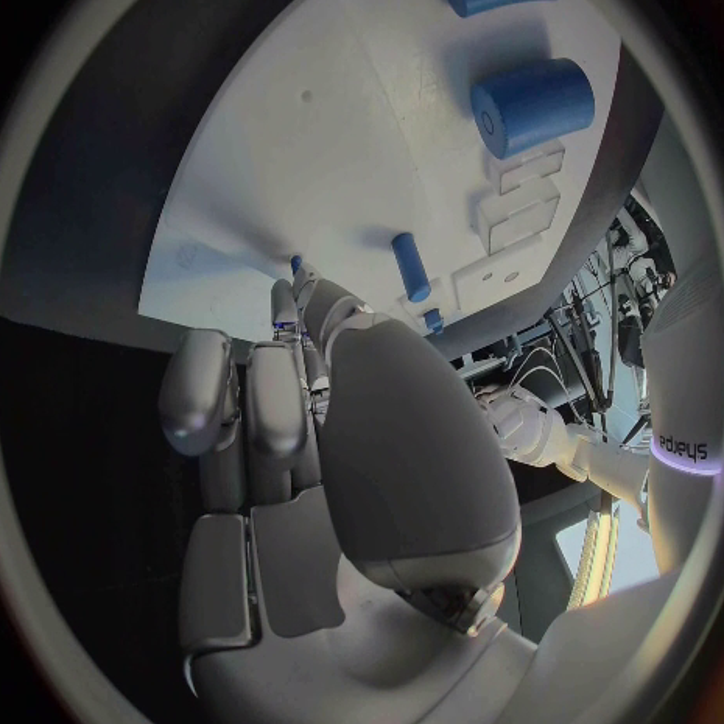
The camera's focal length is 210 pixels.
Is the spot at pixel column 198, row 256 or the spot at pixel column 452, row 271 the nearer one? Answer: the spot at pixel column 198, row 256
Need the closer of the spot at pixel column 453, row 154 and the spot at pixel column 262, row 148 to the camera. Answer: the spot at pixel column 262, row 148
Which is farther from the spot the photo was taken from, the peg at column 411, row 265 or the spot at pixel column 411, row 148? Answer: the peg at column 411, row 265
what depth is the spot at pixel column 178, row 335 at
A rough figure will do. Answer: 17 cm
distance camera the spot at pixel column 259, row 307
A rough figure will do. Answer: 18 cm
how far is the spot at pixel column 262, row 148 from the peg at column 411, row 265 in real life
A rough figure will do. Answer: 10 cm
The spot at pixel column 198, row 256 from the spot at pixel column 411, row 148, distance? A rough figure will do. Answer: 14 cm
